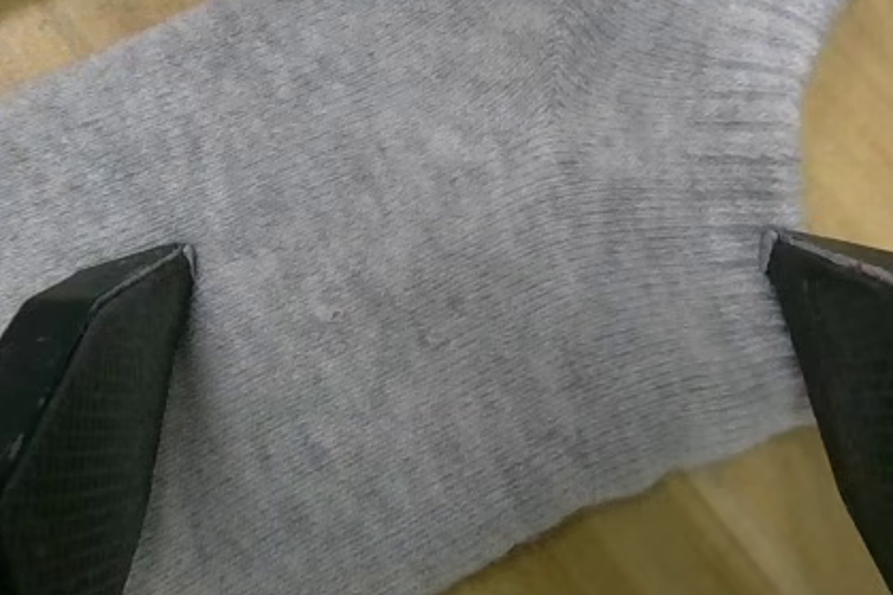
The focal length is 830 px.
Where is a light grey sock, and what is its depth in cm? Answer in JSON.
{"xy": [469, 154], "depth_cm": 10.3}
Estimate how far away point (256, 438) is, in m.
0.09
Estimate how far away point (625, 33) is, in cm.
10.8
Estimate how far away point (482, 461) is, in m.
0.09
